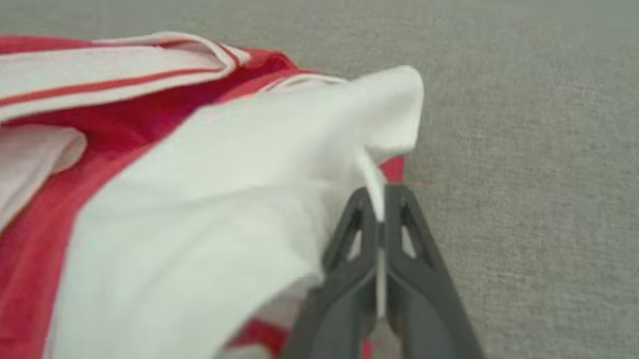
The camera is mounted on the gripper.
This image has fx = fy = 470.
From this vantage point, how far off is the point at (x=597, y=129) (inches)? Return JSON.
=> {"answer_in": 7.3}
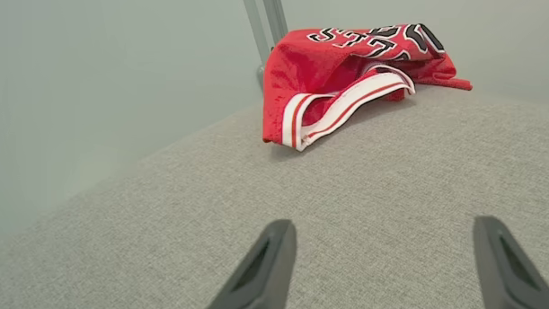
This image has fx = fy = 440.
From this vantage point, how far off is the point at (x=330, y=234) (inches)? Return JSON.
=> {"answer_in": 11.2}
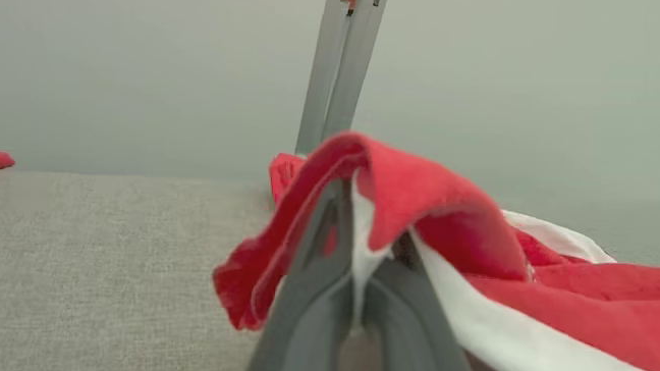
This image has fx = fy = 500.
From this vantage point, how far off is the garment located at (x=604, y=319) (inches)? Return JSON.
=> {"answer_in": 5.9}
